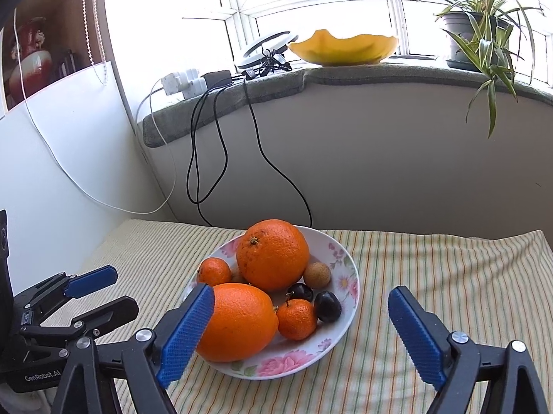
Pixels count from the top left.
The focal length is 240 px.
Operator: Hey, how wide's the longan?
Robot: 0.026 meters
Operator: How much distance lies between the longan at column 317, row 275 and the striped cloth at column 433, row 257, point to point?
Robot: 0.135 meters
